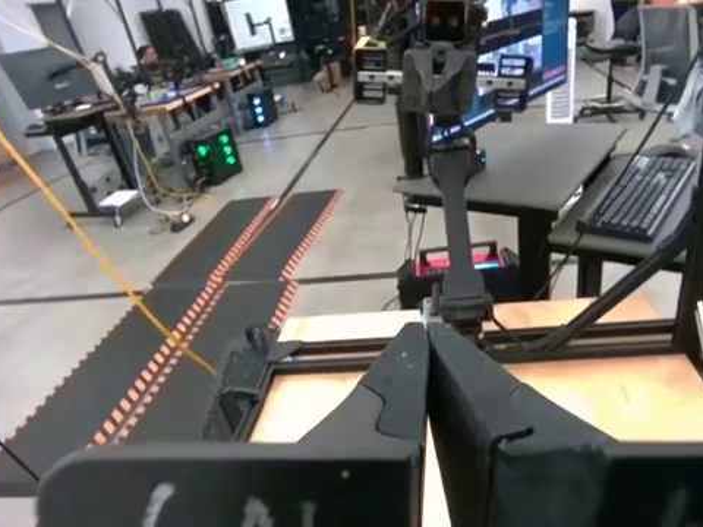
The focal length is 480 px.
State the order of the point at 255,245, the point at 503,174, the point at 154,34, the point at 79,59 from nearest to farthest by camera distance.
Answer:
the point at 503,174 < the point at 255,245 < the point at 79,59 < the point at 154,34

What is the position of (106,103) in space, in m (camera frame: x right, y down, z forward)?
(-2.190, -1.438, 4.400)

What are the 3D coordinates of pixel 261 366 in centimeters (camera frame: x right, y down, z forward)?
(-17.0, 19.7, 91.8)

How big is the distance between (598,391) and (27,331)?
3.416m

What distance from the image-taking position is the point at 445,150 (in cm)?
82.0

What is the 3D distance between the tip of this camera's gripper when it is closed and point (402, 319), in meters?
0.881

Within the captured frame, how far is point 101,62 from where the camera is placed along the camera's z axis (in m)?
4.340

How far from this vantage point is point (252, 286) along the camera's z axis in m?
3.096

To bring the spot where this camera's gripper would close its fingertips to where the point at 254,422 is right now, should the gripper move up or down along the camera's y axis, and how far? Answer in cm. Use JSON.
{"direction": "down", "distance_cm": 24.8}

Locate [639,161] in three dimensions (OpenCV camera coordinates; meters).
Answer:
(0.787, -0.279, 1.239)

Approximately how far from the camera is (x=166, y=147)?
503.7 cm

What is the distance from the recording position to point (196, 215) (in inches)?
174.24

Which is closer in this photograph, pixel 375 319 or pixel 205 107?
pixel 375 319

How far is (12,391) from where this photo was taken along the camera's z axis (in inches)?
101.05

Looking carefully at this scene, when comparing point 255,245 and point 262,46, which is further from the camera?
point 262,46

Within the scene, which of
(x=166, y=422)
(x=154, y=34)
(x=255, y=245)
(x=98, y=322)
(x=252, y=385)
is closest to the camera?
(x=252, y=385)

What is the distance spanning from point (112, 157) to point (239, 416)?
5165 mm

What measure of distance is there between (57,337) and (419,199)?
2666 millimetres

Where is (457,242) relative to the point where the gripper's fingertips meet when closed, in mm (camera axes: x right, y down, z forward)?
(167, -57, 704)

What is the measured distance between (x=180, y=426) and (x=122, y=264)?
209.1cm

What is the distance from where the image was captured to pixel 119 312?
10.171 feet

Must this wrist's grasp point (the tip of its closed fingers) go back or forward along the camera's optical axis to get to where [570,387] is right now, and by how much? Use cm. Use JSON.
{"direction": "forward", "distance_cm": 63.7}

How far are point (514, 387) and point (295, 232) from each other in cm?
370.8

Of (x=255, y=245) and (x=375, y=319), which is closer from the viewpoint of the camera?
(x=375, y=319)

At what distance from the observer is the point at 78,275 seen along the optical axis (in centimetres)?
371.0

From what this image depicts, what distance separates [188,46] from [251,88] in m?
1.035

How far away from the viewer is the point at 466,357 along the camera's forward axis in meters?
0.084
